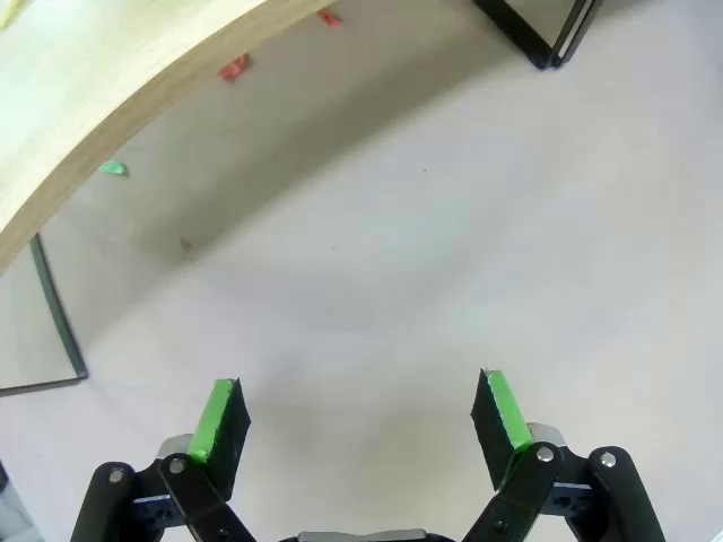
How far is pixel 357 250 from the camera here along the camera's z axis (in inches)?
9.43

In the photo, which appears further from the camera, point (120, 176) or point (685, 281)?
point (120, 176)

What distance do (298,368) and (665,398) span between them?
24.3cm

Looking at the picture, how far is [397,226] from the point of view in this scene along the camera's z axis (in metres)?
0.238

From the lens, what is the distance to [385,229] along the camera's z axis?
0.784ft

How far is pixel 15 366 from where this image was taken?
0.261 metres

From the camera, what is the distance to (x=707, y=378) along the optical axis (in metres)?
0.210

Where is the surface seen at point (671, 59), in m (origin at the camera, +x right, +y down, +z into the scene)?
(0.247, -0.175, 0.227)

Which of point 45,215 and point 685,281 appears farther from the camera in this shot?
point 685,281

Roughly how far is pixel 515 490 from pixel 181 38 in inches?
5.43

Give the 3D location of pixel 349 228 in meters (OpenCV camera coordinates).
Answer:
(-0.008, -0.029, 0.241)

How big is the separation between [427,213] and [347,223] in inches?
1.87

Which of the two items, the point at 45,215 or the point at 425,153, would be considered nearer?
the point at 45,215

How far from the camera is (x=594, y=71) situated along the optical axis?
9.18 inches

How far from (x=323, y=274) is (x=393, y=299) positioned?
43 millimetres

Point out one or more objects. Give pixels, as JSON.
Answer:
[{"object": "red scrap", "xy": [234, 68]}, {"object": "green scrap", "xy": [111, 168]}]

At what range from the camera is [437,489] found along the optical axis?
0.737ft

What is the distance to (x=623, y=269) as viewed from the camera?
0.223 metres
